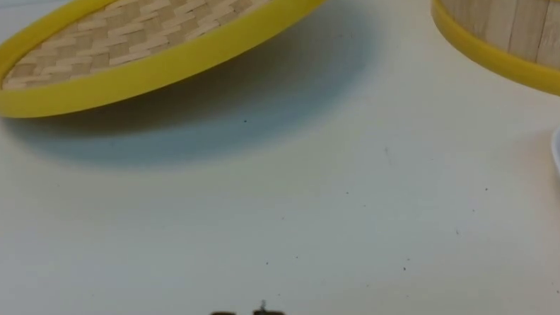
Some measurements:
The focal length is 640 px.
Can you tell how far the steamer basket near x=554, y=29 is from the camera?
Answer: 0.380m.
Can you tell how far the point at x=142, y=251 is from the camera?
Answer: 0.318m.
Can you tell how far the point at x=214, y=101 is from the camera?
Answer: 0.420m.
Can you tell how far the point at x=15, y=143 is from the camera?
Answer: 0.398m.
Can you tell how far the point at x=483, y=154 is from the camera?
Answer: 0.361m.
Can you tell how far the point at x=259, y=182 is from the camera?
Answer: 0.354m.
